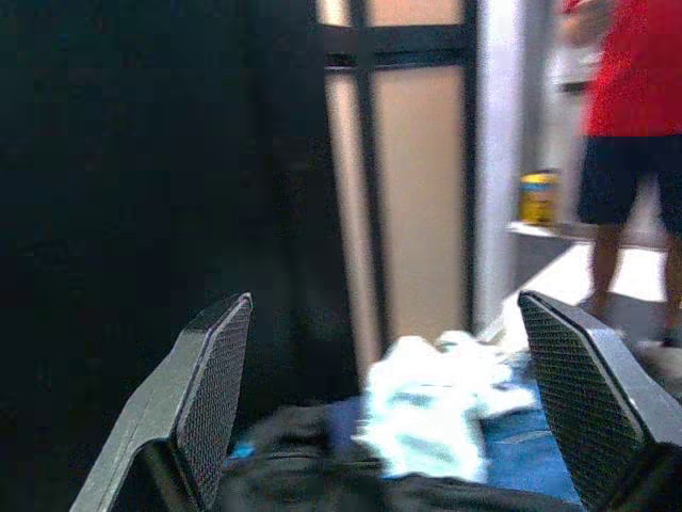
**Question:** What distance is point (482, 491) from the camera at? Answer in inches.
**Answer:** Estimated at 13in.

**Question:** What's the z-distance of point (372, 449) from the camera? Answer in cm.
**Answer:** 43cm, roughly.

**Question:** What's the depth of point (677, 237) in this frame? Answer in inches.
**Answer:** Maybe 46in.

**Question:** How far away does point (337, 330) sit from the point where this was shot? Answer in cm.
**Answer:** Roughly 59cm from the viewpoint.

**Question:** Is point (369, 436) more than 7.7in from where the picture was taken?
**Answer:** yes

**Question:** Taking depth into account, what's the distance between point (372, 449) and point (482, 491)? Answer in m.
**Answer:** Roughly 0.13m.

